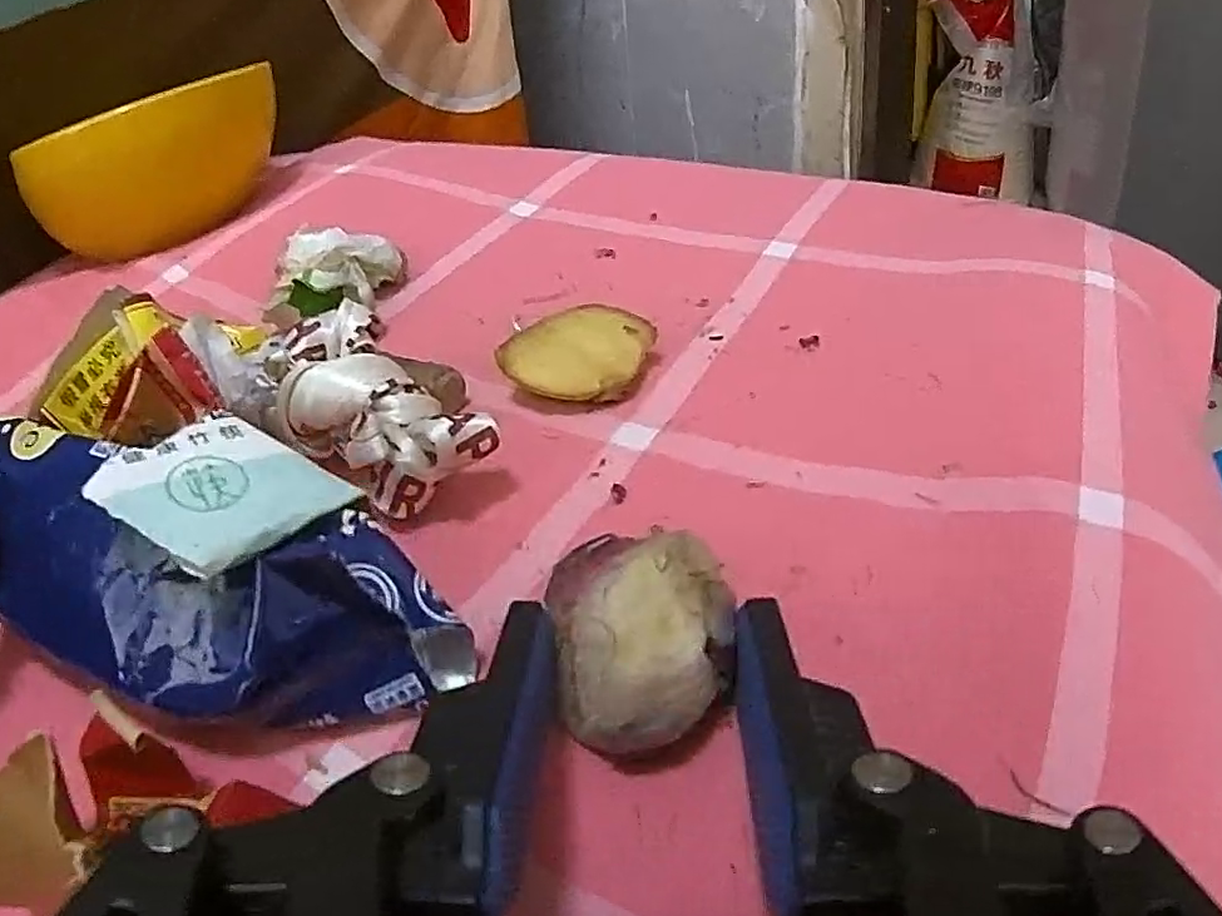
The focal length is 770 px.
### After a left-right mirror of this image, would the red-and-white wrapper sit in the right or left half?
Right.

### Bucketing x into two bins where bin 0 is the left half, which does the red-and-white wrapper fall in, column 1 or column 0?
Column 0.

